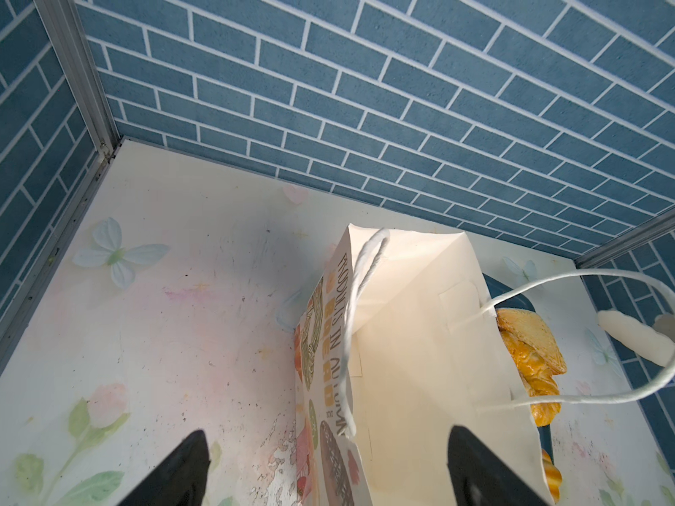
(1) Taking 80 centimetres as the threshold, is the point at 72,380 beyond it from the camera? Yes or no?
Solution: No
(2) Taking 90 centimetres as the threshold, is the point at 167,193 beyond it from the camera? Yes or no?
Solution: No
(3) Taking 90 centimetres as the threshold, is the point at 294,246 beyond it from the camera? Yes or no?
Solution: No
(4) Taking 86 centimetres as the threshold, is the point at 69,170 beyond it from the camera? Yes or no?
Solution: No
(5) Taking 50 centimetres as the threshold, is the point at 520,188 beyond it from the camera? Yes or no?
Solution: Yes
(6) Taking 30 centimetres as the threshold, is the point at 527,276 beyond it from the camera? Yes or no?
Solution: Yes
